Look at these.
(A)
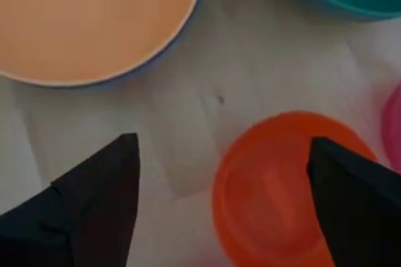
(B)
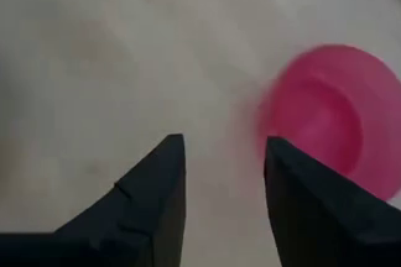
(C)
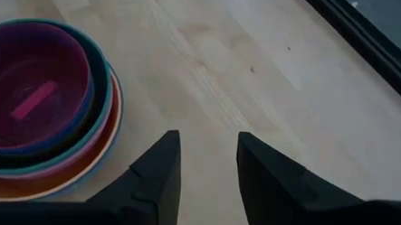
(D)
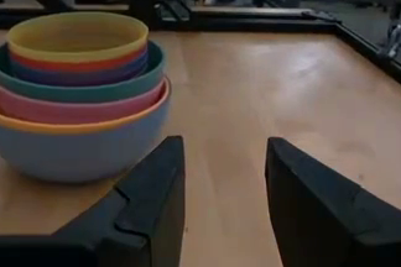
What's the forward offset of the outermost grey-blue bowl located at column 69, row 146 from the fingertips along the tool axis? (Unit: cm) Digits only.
17.2
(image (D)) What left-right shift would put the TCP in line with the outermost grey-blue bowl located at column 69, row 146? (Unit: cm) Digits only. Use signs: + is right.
-9.5
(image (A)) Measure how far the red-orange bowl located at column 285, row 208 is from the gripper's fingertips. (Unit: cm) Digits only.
22.1
